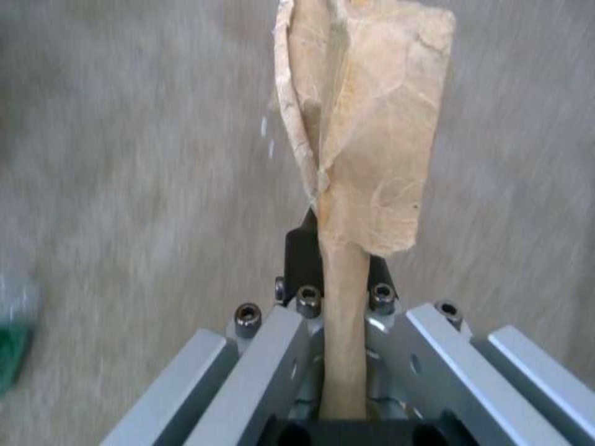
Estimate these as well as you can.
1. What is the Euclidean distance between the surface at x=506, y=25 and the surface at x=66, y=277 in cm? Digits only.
73.6
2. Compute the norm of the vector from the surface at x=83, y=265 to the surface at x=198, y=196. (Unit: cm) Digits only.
15.1
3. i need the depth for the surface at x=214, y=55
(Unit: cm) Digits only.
47.3
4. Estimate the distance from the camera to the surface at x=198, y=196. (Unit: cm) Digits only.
40.4
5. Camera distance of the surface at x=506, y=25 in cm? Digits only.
52.5
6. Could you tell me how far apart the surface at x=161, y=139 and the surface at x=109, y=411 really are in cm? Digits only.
26.4
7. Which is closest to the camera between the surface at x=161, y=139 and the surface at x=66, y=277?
surface at x=66, y=277
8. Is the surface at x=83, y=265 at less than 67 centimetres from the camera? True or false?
true
